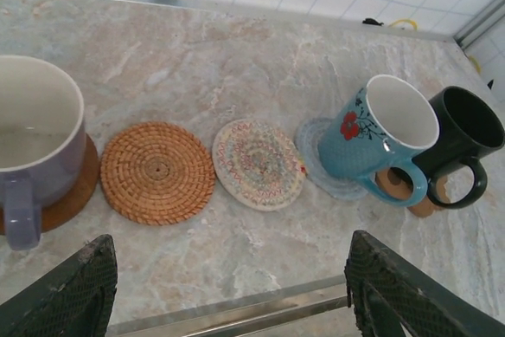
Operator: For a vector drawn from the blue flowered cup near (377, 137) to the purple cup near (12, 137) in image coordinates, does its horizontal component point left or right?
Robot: Left.
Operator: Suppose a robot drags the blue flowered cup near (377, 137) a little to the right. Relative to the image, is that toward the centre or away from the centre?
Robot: Away from the centre.
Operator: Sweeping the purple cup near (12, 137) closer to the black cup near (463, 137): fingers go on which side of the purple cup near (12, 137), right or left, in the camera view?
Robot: Left.
